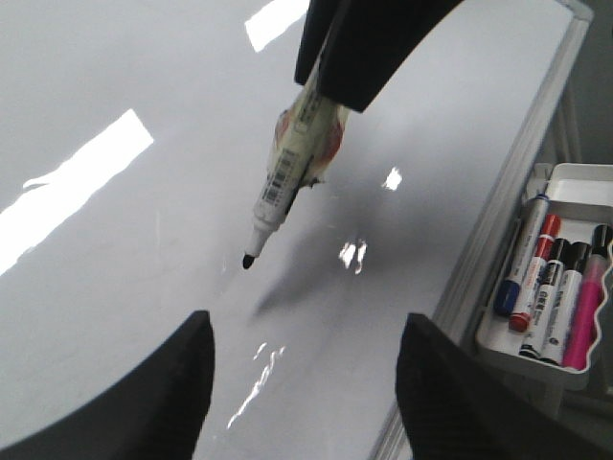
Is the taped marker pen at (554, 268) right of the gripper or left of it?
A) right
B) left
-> A
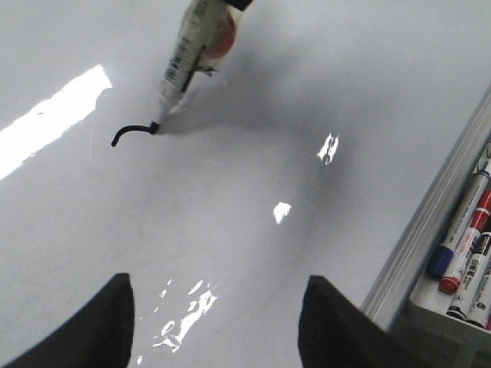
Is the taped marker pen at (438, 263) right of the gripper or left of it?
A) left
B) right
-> B
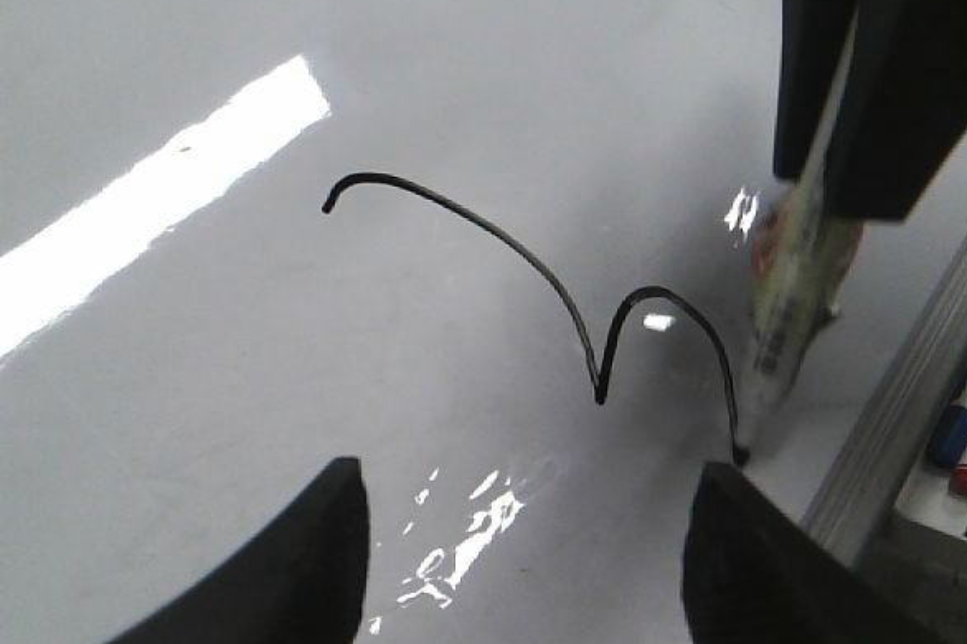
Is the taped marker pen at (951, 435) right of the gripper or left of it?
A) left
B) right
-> B
